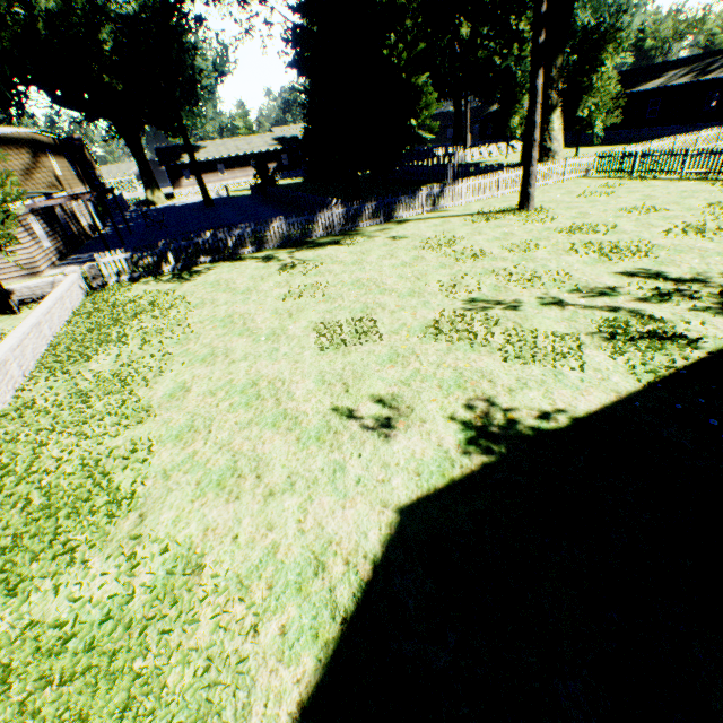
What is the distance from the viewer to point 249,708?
9.55ft

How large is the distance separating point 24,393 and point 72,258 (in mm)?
18431

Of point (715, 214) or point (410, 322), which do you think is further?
point (715, 214)

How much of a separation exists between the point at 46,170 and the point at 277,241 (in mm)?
18874

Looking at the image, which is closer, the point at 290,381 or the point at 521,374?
the point at 521,374

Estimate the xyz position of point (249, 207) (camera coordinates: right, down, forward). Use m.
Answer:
(-10.09, -13.84, 32.44)

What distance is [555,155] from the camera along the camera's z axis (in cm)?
2712

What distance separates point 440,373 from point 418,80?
185 feet

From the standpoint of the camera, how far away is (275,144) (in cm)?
5691

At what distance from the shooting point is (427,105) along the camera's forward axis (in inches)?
1946

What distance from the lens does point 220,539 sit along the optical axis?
13.9 feet

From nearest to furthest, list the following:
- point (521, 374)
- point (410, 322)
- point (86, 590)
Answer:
1. point (86, 590)
2. point (521, 374)
3. point (410, 322)

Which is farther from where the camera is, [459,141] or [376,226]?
[459,141]

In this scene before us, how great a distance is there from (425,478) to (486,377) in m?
2.45

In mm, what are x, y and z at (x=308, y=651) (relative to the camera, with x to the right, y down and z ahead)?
(-464, 2558, 3191)

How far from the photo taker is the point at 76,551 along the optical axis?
4.35 meters

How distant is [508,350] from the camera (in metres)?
6.91

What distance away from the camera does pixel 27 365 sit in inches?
346

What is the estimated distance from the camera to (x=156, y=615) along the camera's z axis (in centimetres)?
360

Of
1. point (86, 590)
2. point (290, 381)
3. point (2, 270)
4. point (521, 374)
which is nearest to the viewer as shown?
point (86, 590)

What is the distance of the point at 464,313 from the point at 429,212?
13053mm

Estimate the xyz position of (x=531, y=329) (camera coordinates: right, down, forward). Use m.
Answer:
(3.52, -0.67, 7.49)

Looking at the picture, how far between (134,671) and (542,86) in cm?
3553
